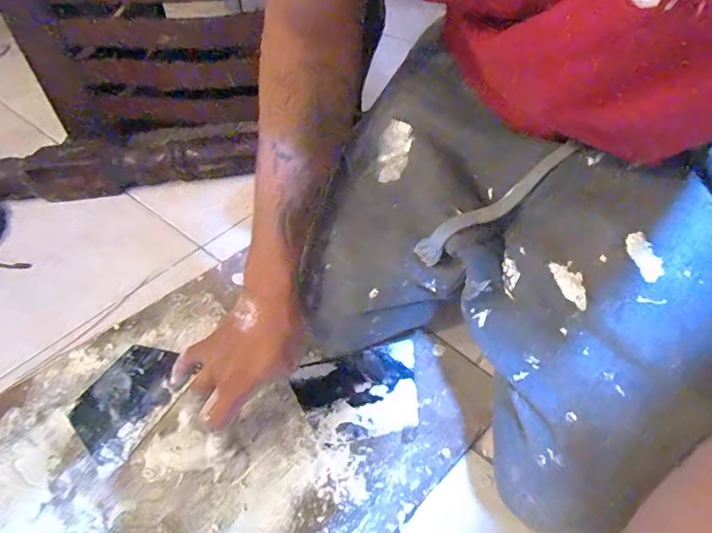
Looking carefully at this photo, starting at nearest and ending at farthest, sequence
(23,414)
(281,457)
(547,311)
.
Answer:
(547,311) → (281,457) → (23,414)

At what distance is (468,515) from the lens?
384 mm

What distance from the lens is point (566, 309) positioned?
312 mm

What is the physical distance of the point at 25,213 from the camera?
72.1cm

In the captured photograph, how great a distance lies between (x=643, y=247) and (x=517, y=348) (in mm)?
107

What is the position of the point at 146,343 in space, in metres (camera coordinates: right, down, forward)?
(-0.244, 0.090, 0.520)

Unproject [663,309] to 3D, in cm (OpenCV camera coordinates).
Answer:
(19.3, 2.7, 27.9)

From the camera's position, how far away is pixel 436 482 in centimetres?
39.6

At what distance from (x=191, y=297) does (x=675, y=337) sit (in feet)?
1.649

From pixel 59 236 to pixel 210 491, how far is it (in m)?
0.530

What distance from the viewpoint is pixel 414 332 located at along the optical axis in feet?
1.652

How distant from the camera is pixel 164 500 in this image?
39.6 centimetres

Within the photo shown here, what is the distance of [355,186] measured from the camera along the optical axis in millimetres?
410

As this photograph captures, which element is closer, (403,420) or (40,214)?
(403,420)

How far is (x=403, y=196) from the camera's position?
0.400 m

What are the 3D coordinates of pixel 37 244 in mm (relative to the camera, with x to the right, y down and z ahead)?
(-500, -35, 700)

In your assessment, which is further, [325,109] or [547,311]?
[325,109]

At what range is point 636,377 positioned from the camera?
27.9cm

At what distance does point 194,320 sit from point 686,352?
481mm

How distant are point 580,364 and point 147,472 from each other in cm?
38.5

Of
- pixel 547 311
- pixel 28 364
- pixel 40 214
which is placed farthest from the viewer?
pixel 40 214

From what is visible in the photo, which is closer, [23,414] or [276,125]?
[276,125]

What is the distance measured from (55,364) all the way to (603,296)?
1.831 feet
